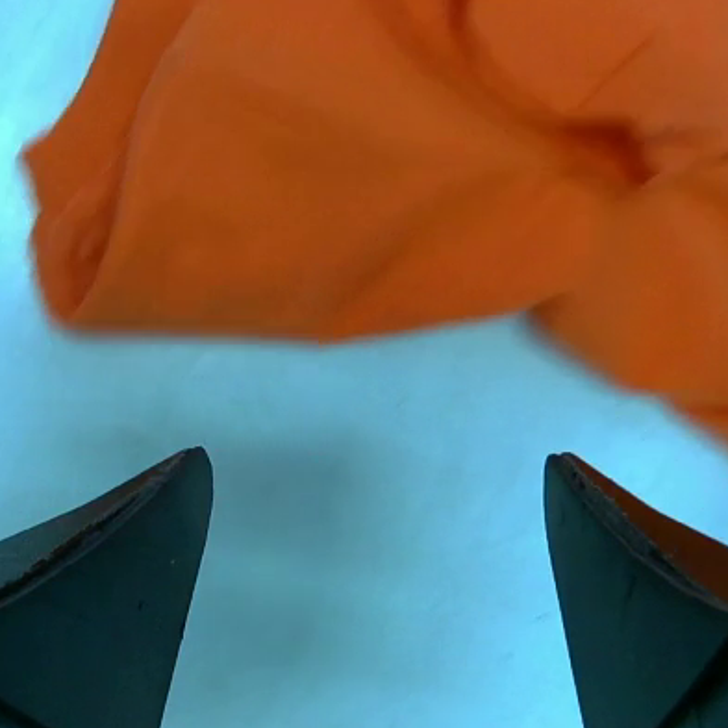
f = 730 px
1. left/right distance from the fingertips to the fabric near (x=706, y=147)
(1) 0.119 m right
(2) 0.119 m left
1
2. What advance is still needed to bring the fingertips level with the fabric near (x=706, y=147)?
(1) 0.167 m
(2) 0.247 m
1
